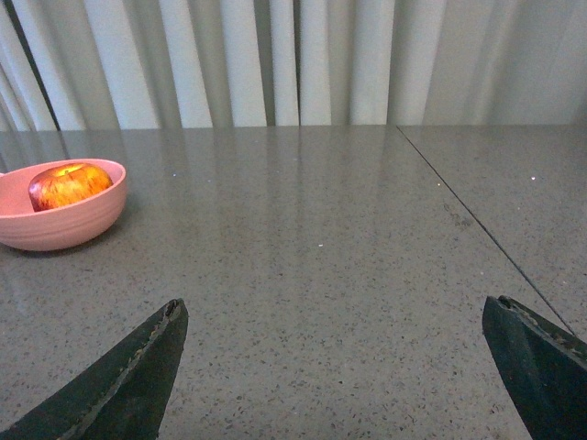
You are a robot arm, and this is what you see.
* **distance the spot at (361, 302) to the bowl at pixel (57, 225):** 26.2 centimetres.
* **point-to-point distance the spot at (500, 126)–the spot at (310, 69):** 38.0 centimetres.
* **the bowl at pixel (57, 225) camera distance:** 30.8 centimetres.
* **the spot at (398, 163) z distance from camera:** 53.7 centimetres.
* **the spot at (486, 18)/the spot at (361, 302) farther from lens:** The spot at (486, 18).
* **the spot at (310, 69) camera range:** 66.3 centimetres.
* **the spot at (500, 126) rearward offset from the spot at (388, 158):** 13.9 centimetres.
